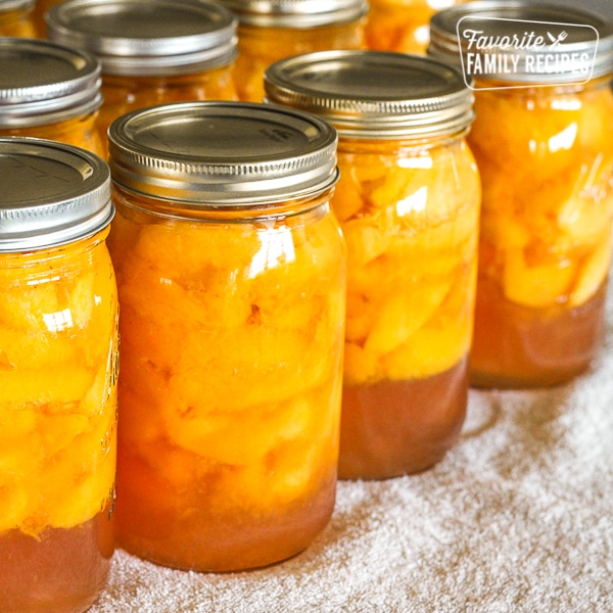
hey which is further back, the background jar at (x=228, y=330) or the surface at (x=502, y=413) I think the surface at (x=502, y=413).
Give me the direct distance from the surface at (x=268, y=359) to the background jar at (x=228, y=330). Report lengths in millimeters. Somewhere around 22 mm.
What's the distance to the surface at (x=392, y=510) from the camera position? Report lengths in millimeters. Looks like 773 mm.
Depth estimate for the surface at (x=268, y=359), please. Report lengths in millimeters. The surface at (x=268, y=359) sits about 694 mm away.
